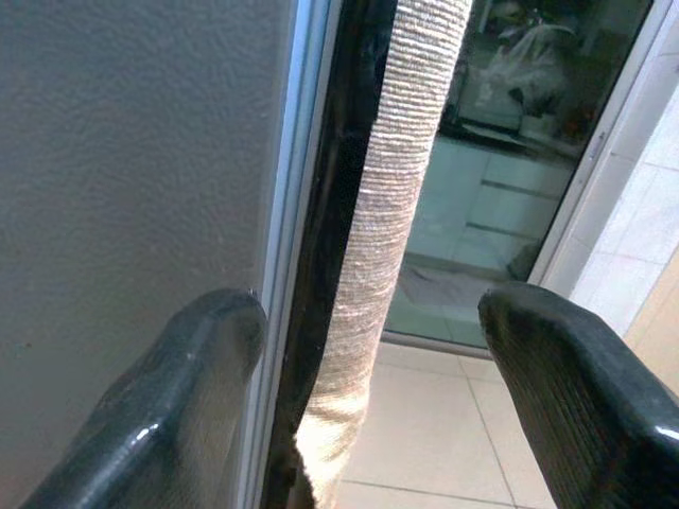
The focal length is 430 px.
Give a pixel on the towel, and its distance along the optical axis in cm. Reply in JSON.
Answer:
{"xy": [402, 160], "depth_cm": 10.0}

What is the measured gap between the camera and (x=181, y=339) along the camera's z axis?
0.226ft

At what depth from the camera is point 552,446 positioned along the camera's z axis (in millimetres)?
70

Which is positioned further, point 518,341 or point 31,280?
point 31,280

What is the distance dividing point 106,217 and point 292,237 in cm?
5.5

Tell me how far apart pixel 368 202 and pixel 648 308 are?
135.8 centimetres

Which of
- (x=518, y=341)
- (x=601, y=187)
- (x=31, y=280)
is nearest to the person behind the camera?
(x=518, y=341)

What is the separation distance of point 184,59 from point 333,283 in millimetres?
65

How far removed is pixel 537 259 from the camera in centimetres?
126.9

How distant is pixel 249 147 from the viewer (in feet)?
0.349

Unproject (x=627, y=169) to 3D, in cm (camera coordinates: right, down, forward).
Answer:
(67.7, -21.6, 103.1)

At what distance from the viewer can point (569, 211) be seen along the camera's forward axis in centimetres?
116.4

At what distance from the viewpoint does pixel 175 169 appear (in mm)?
110

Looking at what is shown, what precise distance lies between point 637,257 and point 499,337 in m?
1.264

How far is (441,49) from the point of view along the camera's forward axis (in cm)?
10.1

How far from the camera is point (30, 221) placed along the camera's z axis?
0.401 feet

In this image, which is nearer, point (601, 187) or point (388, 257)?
point (388, 257)

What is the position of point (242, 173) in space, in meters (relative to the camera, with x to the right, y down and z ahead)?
(-0.026, -0.021, 0.109)
